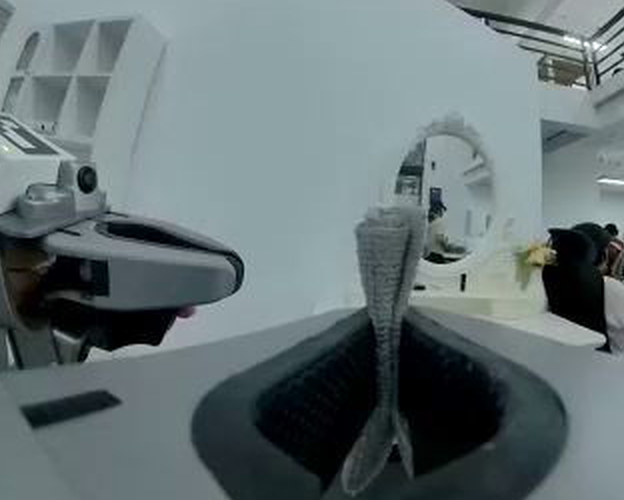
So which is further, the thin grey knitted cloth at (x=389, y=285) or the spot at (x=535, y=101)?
the spot at (x=535, y=101)
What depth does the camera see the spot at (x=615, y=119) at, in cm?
about 200.3 centimeters
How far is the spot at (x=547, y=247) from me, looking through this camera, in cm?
about 107.6 centimeters
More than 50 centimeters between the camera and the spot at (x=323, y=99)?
yes
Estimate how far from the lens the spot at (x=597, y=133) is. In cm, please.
about 242.9 centimeters
